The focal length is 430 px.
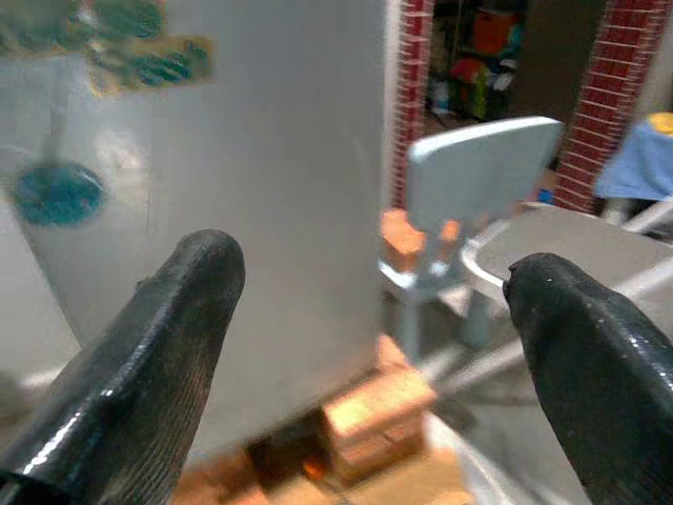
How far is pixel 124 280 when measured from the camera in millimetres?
469

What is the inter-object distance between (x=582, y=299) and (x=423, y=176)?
2.249 ft

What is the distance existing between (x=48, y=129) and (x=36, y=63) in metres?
0.054

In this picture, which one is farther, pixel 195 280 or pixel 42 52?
pixel 42 52

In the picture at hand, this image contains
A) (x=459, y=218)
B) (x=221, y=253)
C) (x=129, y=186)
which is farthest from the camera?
(x=459, y=218)

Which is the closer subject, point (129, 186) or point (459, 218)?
point (129, 186)

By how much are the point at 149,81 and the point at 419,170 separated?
463mm

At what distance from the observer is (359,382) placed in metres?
0.818

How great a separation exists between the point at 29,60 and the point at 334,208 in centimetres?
36.1

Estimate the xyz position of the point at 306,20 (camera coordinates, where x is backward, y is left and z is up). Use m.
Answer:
(-0.447, 0.031, 0.243)

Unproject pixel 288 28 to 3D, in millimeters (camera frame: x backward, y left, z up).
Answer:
(-441, 49, 230)

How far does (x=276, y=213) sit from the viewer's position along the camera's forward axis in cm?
53.7

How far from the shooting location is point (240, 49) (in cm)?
42.3

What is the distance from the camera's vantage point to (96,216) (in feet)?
1.386

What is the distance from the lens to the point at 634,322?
0.229 ft

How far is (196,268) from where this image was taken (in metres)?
0.080

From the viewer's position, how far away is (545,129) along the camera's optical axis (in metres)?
0.825

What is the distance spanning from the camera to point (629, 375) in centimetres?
6.5

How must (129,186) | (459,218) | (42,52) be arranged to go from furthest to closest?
(459,218) > (129,186) > (42,52)

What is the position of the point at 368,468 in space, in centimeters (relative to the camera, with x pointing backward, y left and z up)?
(-82.1, -6.4, -42.4)

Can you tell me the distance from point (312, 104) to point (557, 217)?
0.674 metres

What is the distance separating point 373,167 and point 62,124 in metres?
0.368

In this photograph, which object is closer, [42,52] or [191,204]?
[42,52]
